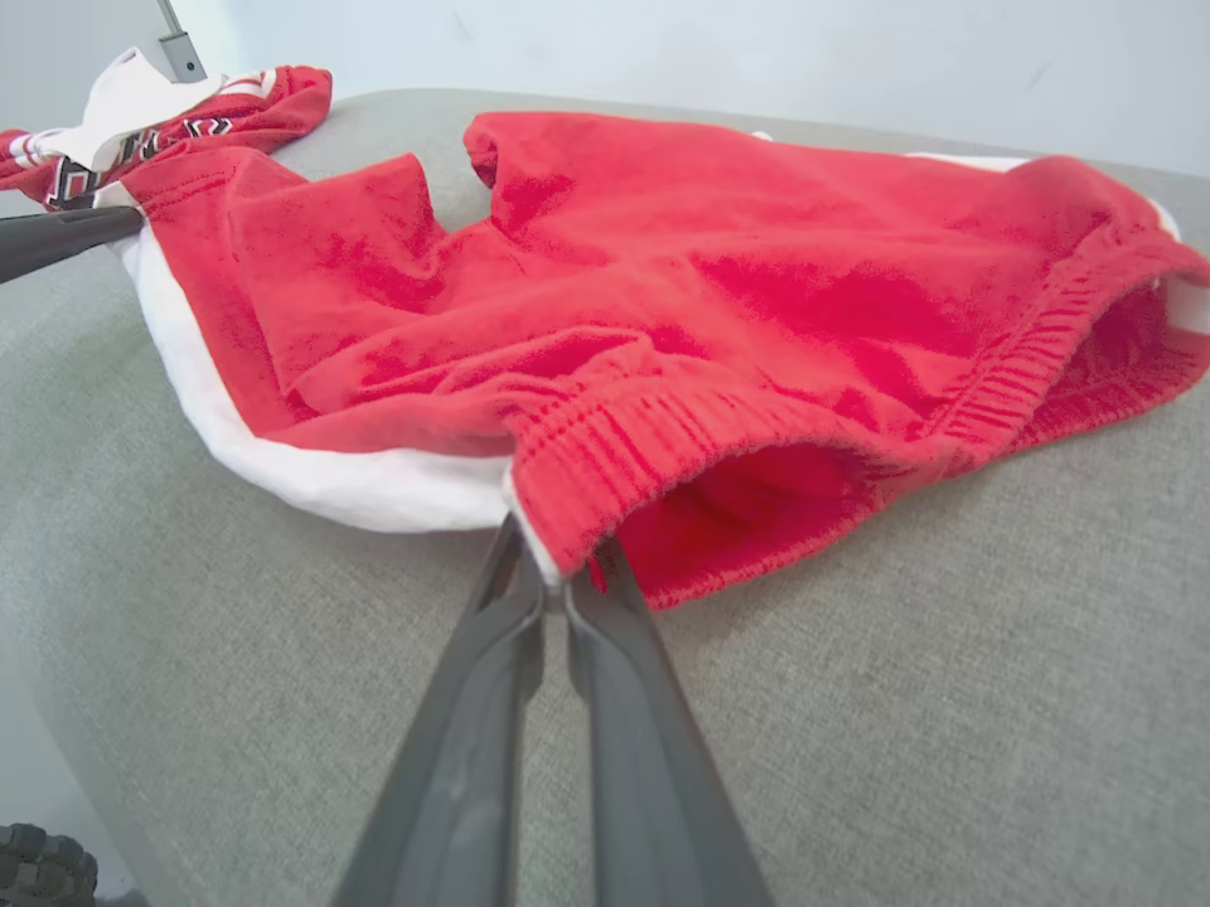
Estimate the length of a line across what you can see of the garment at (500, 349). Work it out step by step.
Actual span ≈ 33.4 cm
Edges: (146, 317), (1148, 408)
Span in the image = √((1148 - 146)² + (408 - 317)²) = 1006 px
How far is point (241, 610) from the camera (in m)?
0.18
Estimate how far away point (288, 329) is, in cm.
21.2
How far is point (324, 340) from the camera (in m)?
0.21
